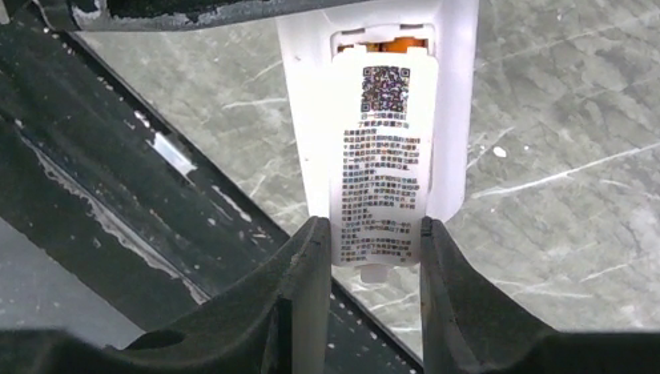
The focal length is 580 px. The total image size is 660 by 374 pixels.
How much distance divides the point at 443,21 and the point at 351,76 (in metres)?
0.025

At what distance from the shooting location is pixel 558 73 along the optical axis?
30.4cm

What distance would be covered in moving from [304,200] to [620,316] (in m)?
0.222

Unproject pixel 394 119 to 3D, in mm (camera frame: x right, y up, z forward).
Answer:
(15, 15, 128)

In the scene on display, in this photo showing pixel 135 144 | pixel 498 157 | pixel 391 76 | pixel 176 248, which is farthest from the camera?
pixel 176 248

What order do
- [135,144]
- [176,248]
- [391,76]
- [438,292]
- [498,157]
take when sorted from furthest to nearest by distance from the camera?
1. [176,248]
2. [135,144]
3. [498,157]
4. [391,76]
5. [438,292]

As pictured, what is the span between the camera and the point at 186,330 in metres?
0.079

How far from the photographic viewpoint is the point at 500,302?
8.6 cm

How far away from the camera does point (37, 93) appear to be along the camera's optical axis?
347mm

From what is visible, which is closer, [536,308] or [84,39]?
[84,39]

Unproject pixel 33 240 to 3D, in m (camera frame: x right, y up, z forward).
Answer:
(-0.186, -0.033, 0.390)

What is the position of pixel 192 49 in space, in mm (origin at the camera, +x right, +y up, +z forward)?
(-75, 76, 325)

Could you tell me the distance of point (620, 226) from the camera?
1.113 ft

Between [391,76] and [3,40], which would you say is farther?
[3,40]

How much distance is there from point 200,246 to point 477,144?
0.185 metres

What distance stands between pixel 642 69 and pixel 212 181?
25.7cm

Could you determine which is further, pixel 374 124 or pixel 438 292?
pixel 374 124

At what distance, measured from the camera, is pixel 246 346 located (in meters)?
0.069

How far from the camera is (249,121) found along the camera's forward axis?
0.340m

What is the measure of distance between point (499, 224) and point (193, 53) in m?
0.205

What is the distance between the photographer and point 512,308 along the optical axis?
3.22 inches

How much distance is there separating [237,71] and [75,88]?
0.311ft

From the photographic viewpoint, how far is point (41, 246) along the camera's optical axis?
391 millimetres
